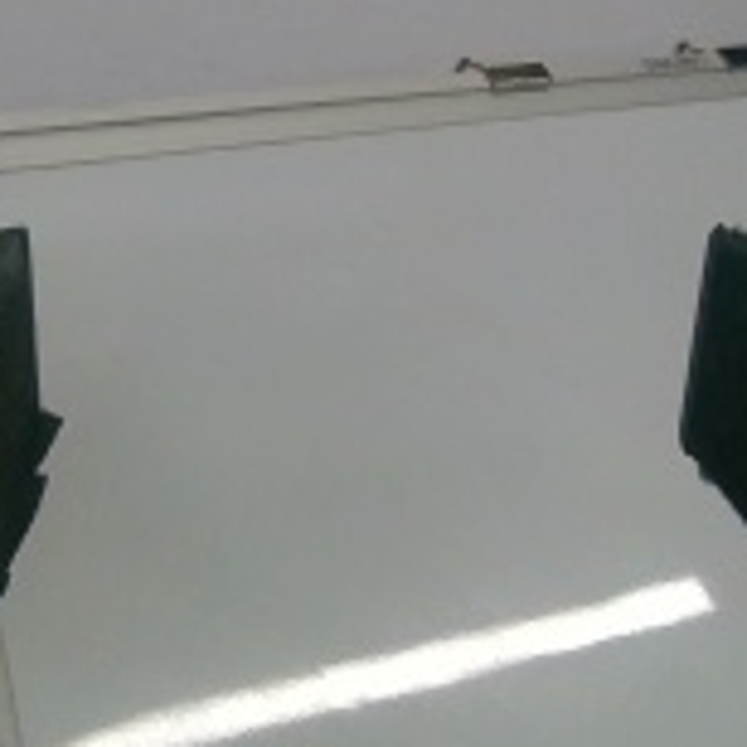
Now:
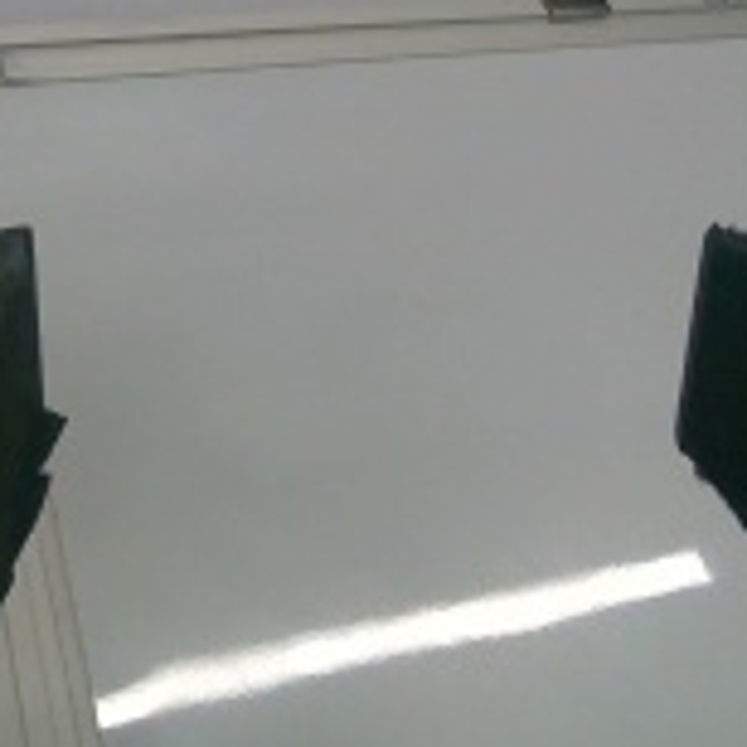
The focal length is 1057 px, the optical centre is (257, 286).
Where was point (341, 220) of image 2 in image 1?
[285, 299]
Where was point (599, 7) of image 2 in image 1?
[541, 77]
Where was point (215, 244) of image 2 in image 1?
[160, 327]
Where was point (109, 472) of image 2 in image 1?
[51, 560]
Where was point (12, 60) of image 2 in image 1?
out of view
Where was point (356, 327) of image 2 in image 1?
[297, 406]
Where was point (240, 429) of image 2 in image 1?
[181, 512]
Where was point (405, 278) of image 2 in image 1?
[346, 355]
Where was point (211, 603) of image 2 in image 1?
[149, 689]
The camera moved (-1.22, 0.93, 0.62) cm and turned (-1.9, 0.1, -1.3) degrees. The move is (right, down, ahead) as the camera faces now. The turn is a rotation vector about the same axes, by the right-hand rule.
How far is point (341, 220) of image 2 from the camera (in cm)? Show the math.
Same point in image 1: (285, 299)
Lens distortion: small
With the camera's turn undone = (285, 299) rotated by (1.9, -0.1, 1.3) degrees = (283, 265)
Shift in x = 283 - 341 = -58 px
Pixels from centre = 283 - 257 = 26 px
Depth = (focal length × move right - pixels from centre × move ahead) / shift = (1057 × (-1.22) - 26 × 0.62) / (-58) = (-1289.54 - 16.12) / (-58) = -1305.66 / (-58) = 22.5 cm
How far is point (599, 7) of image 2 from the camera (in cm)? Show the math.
Same point in image 1: (541, 77)
Lens distortion: small
With the camera's turn undone = (541, 77) rotated by (1.9, -0.1, 1.3) degrees = (546, 47)
Shift in x = 546 - 599 = -53 px
Pixels from centre = 546 - 257 = 289 px
Depth = (focal length × move right - pixels from centre × move ahead) / shift = (1057 × (-1.22) - 289 × 0.62) / (-53) = (-1289.54 - 179.18) / (-53) = -1468.72 / (-53) = 27.7 cm
